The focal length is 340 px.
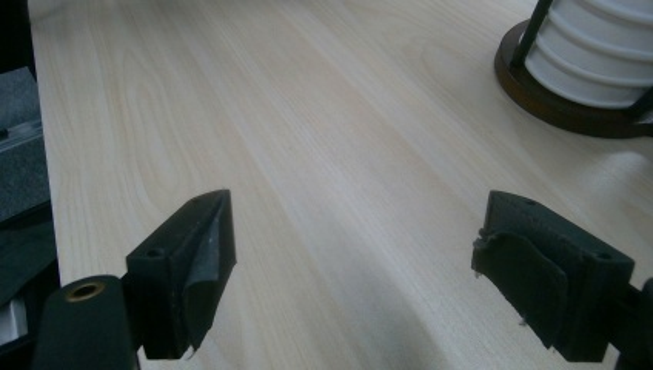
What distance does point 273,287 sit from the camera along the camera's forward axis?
5.98 inches

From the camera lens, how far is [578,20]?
16.4 centimetres

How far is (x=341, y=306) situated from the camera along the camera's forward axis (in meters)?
0.145

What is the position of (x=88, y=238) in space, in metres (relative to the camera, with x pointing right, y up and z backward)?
(-0.122, -0.028, -0.171)

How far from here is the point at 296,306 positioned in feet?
0.481

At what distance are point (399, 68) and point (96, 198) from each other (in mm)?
204

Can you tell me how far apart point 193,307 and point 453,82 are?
0.209 meters

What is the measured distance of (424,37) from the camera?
0.817 ft

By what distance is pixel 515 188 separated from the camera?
173mm

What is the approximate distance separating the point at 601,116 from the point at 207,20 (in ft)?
0.940

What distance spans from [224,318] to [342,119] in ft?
0.422

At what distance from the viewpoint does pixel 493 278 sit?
9.1cm

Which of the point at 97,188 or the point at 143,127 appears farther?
the point at 143,127

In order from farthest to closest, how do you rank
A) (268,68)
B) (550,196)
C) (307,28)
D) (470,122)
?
(307,28) → (268,68) → (470,122) → (550,196)

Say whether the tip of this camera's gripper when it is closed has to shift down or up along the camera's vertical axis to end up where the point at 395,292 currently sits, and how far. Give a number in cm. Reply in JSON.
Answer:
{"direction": "down", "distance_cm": 4.1}

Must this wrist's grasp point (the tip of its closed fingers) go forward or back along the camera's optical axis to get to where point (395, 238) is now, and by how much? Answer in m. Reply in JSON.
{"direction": "forward", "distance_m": 0.049}

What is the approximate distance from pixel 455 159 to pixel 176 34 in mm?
237

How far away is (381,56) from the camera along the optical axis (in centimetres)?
24.0

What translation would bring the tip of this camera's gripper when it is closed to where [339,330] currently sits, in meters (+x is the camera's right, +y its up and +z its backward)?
(-0.003, -0.055, -0.028)

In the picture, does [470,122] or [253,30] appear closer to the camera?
[470,122]

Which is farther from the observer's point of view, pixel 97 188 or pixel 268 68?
pixel 268 68

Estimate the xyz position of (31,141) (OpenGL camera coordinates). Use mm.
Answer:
(-892, 132, -1007)

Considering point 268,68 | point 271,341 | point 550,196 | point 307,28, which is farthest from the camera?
point 307,28

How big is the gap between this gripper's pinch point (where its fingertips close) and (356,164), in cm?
7.8

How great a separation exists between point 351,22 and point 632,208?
0.714 ft

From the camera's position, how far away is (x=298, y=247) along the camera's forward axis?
0.162 meters

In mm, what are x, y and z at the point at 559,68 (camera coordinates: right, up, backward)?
(128, 64, -182)
